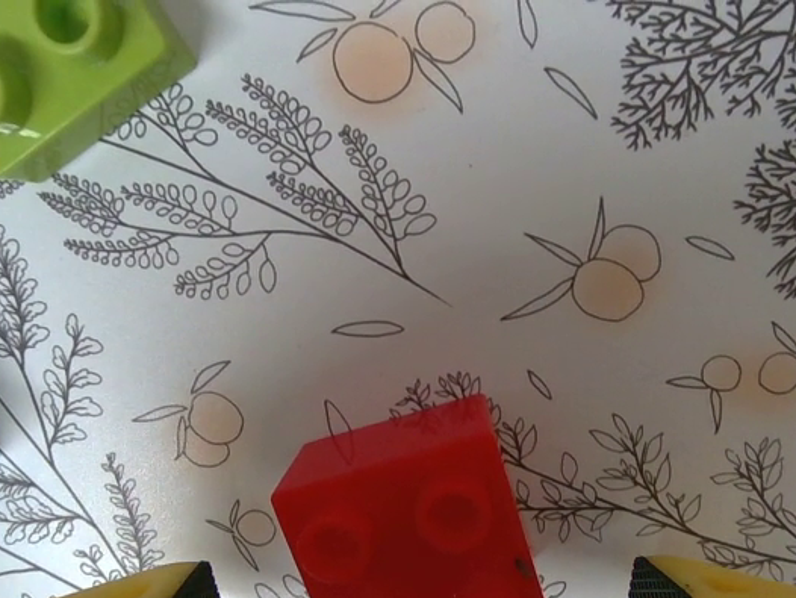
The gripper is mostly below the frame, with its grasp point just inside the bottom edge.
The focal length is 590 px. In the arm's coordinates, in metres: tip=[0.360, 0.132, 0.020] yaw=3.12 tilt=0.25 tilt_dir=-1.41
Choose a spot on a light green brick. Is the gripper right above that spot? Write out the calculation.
Light green brick: at (35, 79)
Going straight down, the gripper lands at: (425, 588)
Error right in the image: about -0.050 m
Error up in the image: about 0.076 m
Image right, in the arm's axes = (cos(yaw), sin(yaw)) = (cos(3.12), sin(3.12)) = (-1.000, 0.022)
Image up, in the arm's axes = (-sin(yaw), cos(yaw)) = (-0.022, -1.000)
Move = error right * image right + error up * image up = -0.050 * (-1.000, 0.022) + 0.076 * (-0.022, -1.000) = (0.048, -0.077) m
Target = tip + move = (0.360, 0.132) + (0.048, -0.077) = (0.408, 0.055) m
Distance to move = sqrt(0.048^2 + (-0.077)^2) = 0.091 m
Lined up (within 0.02 m)? 0.091 >= 0.02, so no
